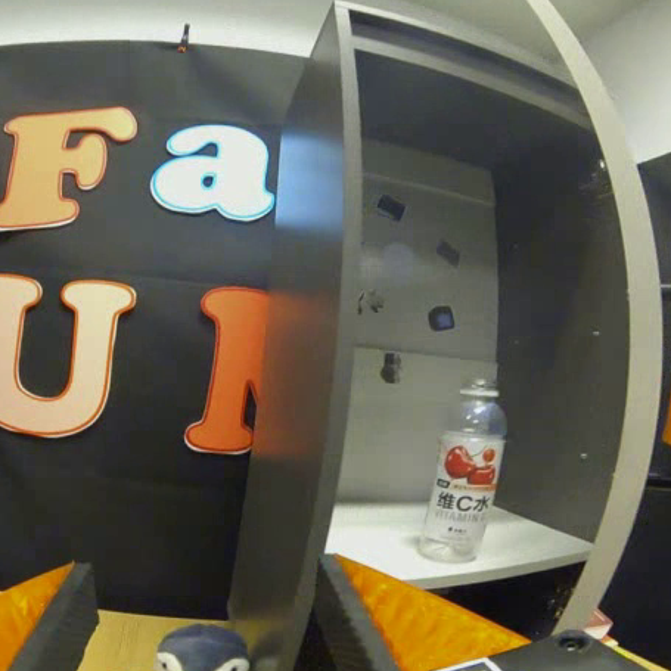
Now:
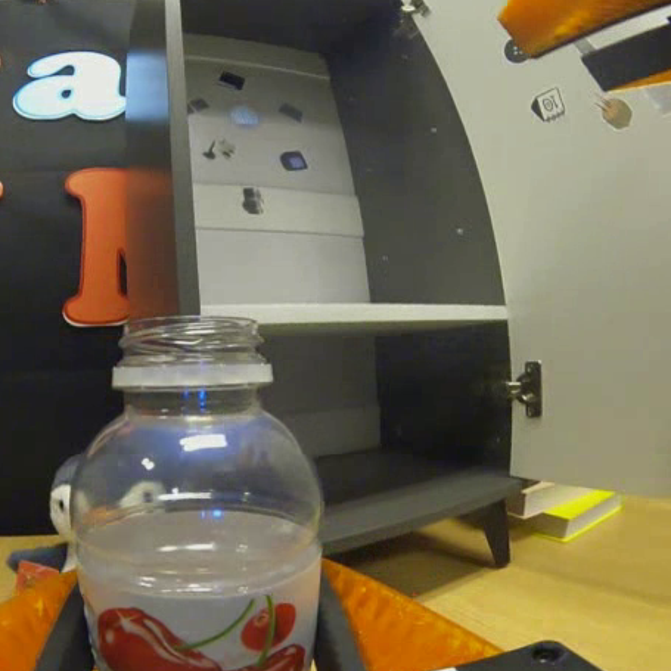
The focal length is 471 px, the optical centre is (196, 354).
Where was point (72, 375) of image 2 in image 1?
[190, 492]
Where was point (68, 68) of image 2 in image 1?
[211, 147]
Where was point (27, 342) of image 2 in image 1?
[147, 456]
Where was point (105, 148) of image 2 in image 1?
[247, 258]
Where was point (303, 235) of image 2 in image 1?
[435, 407]
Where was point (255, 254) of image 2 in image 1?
[385, 423]
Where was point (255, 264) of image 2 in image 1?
[384, 433]
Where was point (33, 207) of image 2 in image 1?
[165, 320]
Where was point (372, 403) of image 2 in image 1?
hidden
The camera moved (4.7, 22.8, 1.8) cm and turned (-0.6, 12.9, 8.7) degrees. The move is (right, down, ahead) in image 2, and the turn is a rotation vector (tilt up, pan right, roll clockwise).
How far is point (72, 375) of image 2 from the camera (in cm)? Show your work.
Match in image 1: (190, 492)
Lens distortion: too large to triangulate
Depth ≈ 72.5 cm
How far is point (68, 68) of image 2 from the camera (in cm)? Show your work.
Match in image 1: (211, 147)
Lens distortion: too large to triangulate
Depth ≈ 78.1 cm
